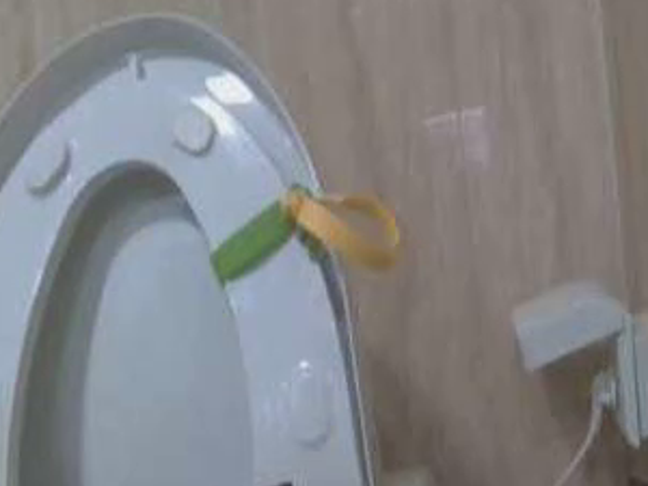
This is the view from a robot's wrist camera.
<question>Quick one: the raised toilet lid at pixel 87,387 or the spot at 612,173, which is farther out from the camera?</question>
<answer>the spot at 612,173</answer>
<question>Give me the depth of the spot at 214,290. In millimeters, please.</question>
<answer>625mm</answer>
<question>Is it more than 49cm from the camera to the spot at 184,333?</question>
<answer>yep</answer>
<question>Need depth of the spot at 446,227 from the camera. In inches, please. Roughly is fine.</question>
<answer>33in</answer>
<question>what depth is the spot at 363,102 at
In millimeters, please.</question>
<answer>851mm</answer>
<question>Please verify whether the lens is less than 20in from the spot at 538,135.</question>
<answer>nope</answer>
